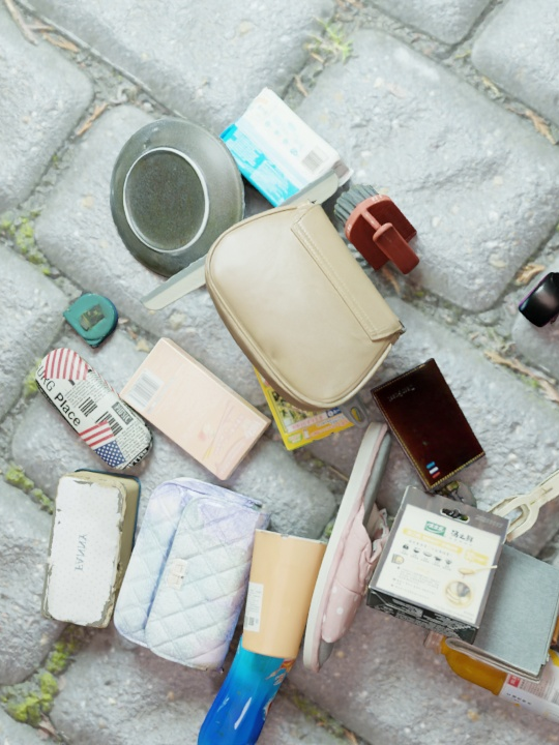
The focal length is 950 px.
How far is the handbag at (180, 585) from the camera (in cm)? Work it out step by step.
Edge pixels: (216, 485), (162, 658)
Actual size ≈ 20.1 cm
Size in pixels = √((216 − 162)² + (658 − 485)²) = 181 px
Distance from the camera = focal length × actual size / size in pixels = 950 × 20.1 / 181 = 105.5 cm
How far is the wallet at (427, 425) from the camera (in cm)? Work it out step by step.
Edge pixels: (396, 376), (452, 480)
Actual size ≈ 12.6 cm
Size in pixels = √((452 − 396)² + (480 − 376)²) = 118 px
Distance from the camera = focal length × actual size / size in pixels = 950 × 12.6 / 118 = 101.4 cm
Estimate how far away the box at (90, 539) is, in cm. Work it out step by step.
Edge pixels: (99, 471), (80, 625)
Actual size ≈ 17.7 cm
Size in pixels = √((99 − 80)² + (625 − 471)²) = 155 px
Distance from the camera = focal length × actual size / size in pixels = 950 × 17.7 / 155 = 108.5 cm
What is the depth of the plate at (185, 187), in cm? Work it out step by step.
Edge pixels: (170, 117), (170, 277)
Actual size ≈ 17.5 cm
Size in pixels = 277 − 117 = 160 px
Distance from the camera = focal length × actual size / size in pixels = 950 × 17.5 / 160 = 103.9 cm
